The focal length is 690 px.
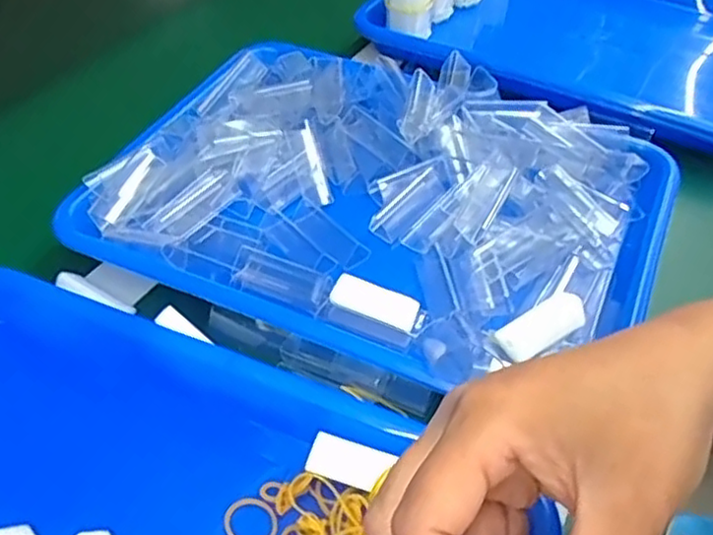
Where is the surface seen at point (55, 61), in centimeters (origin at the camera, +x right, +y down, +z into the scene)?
(-72.7, -49.8, 168.3)

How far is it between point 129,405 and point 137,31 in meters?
1.516

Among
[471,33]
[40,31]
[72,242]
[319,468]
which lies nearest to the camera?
[319,468]

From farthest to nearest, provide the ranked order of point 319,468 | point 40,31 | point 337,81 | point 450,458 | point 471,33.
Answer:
point 40,31 → point 471,33 → point 337,81 → point 319,468 → point 450,458

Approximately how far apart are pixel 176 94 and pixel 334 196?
4.707 feet

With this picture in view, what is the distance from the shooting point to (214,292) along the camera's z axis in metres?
0.365

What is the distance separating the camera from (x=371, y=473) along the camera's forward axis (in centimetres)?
30.3

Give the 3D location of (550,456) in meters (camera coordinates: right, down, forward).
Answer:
(0.056, 0.055, 0.197)

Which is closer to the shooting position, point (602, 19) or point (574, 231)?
point (574, 231)

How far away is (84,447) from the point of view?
34.0 centimetres

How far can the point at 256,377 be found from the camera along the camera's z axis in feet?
1.083

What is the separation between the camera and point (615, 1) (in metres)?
0.650

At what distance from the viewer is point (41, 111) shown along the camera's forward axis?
176.1 cm

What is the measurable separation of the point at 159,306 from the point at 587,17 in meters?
0.502

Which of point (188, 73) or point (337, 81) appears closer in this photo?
point (337, 81)

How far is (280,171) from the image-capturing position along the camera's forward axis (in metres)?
0.442

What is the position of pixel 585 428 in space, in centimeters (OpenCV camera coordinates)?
(6.6, 4.6, 19.4)

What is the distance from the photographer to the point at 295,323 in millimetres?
353

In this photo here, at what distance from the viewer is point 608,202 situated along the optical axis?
0.405 m

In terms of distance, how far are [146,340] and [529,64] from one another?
48.0 cm

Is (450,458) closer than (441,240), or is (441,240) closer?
(450,458)

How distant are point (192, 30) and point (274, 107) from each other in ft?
4.383

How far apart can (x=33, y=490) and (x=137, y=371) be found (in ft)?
0.234
